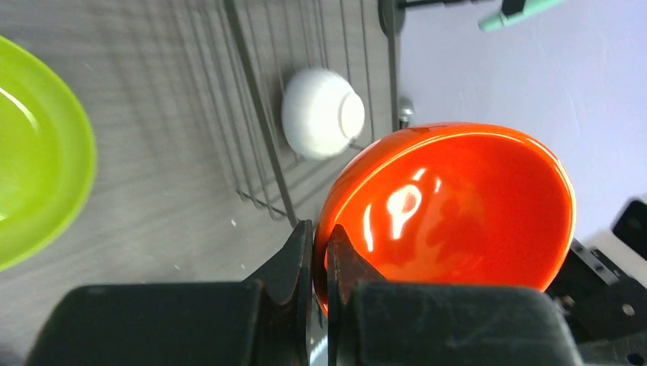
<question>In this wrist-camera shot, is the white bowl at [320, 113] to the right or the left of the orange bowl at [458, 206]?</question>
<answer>left</answer>
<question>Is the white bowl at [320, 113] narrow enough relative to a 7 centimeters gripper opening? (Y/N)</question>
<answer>N</answer>
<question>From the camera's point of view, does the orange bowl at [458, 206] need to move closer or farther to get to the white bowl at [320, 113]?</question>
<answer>farther</answer>
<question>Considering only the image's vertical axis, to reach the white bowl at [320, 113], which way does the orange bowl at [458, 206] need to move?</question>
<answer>up</answer>
